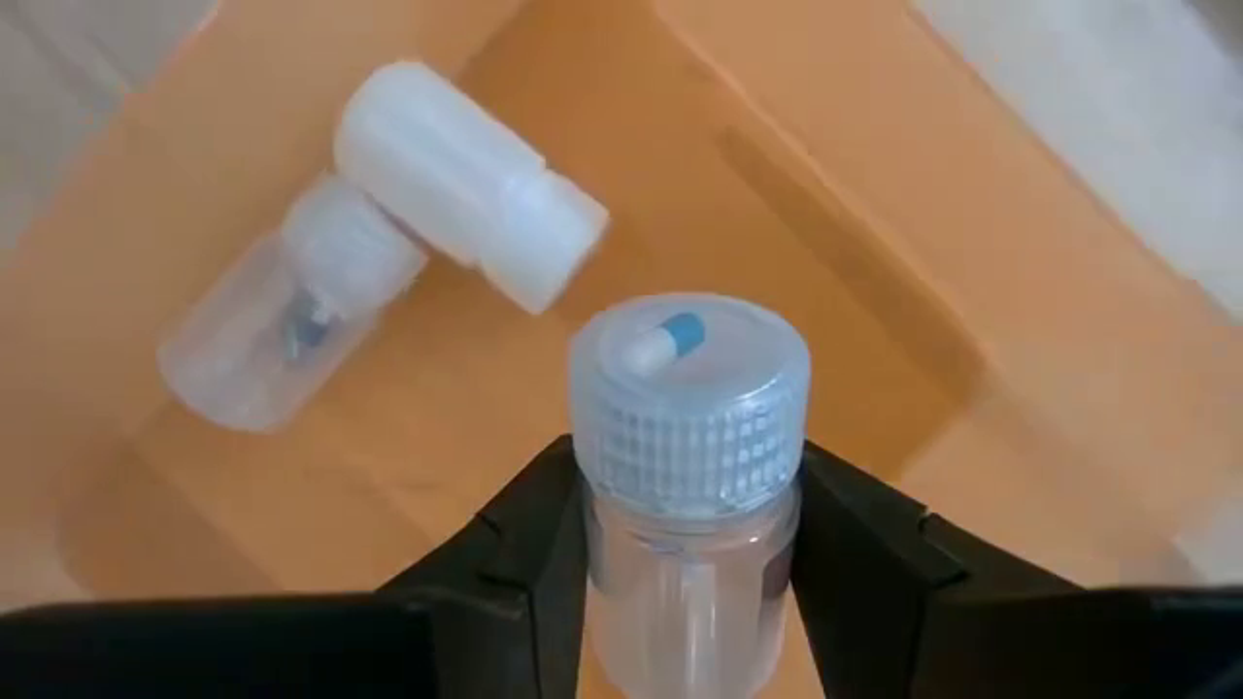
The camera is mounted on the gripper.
- Taking error as where the robot ended minus where it should be, in image x increasing rightward: if it should be at the cap near 688,360 but ended at the white bottle near 447,185, is the error positive or negative?
- Negative
- If the image is given a quarter turn counterclockwise, would the cap near 688,360 end up above or below the white bottle near 447,185?
- Above
